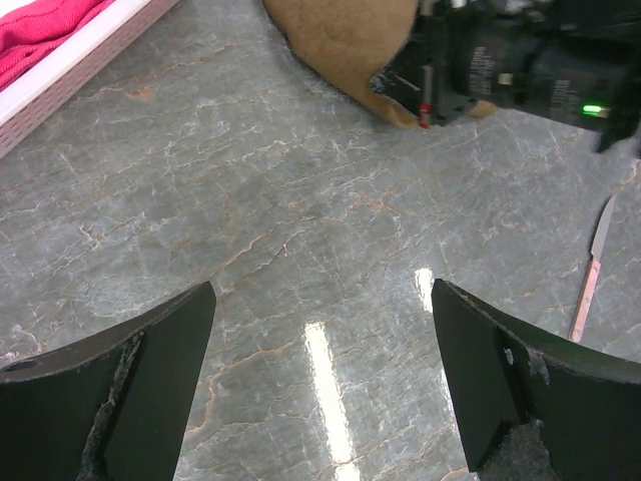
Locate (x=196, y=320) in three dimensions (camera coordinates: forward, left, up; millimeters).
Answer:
(129, 43, -26)

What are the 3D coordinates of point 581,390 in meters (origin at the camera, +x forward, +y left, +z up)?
(0.063, -0.041, -0.024)

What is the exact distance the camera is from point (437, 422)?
393mm

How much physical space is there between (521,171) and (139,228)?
0.45 meters

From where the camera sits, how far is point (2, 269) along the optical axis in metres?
0.30

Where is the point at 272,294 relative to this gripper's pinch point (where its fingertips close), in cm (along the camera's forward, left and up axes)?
(21.5, 4.8, -2.9)

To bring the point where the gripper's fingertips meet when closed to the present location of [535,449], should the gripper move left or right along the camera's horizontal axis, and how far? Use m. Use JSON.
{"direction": "right", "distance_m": 0.043}

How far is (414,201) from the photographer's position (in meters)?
0.44

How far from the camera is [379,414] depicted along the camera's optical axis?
37.5cm

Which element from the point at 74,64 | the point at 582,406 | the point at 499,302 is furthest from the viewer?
the point at 499,302

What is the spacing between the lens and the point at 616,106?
0.702 ft

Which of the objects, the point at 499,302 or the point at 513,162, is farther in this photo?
the point at 513,162

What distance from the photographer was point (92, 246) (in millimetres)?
322

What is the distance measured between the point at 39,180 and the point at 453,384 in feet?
1.15

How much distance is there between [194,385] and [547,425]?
0.10 metres

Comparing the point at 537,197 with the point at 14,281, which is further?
the point at 537,197

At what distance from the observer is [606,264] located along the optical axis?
0.52 meters

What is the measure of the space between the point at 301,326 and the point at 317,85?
10.06 inches

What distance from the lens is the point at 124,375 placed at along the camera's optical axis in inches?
3.30

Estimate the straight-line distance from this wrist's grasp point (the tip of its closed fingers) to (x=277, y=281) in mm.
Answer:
224

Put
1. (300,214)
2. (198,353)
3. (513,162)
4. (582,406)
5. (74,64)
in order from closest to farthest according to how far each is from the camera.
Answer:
(582,406), (198,353), (74,64), (300,214), (513,162)

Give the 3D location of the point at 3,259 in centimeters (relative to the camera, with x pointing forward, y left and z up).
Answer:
(30.0, 24.9, -1.3)

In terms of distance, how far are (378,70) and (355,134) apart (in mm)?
69

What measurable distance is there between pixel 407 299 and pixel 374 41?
0.26 metres

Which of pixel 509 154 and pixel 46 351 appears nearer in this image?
pixel 46 351

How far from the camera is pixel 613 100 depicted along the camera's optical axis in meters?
0.21

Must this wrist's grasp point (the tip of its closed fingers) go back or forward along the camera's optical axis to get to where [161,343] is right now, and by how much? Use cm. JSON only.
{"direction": "back", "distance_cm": 4.7}
